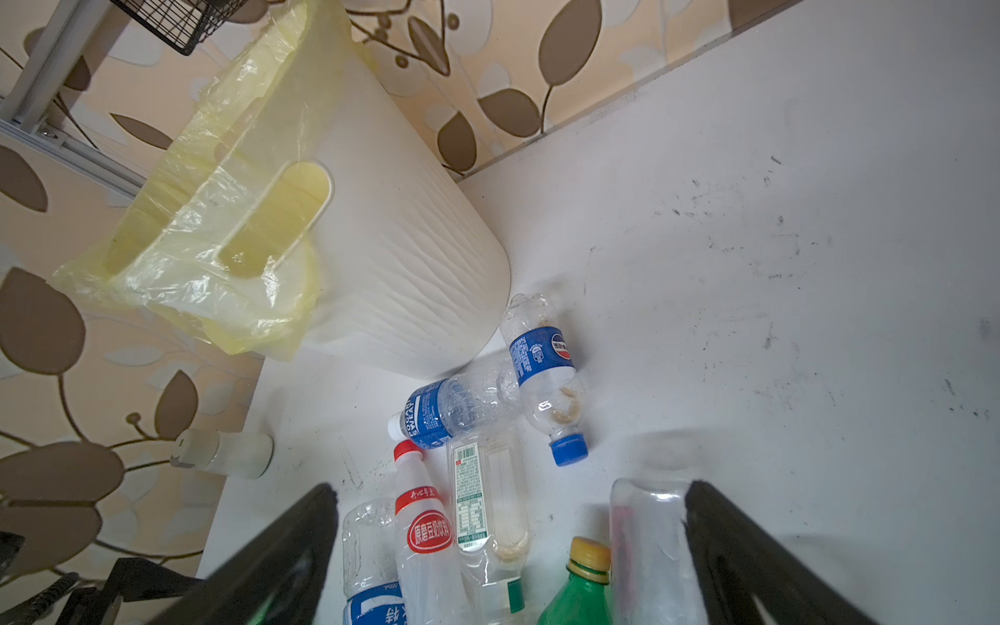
- Can you estimate how wide the labelled bottle at (466,400) actually is (cm)? Reply in plain English.
- Side to side, the width of the labelled bottle at (466,400) is about 5.3 cm.
- I want to know how far the labelled bottle at (466,400) is from the camera. Use cm. Reply in plain English.
- The labelled bottle at (466,400) sits 34.4 cm from the camera.
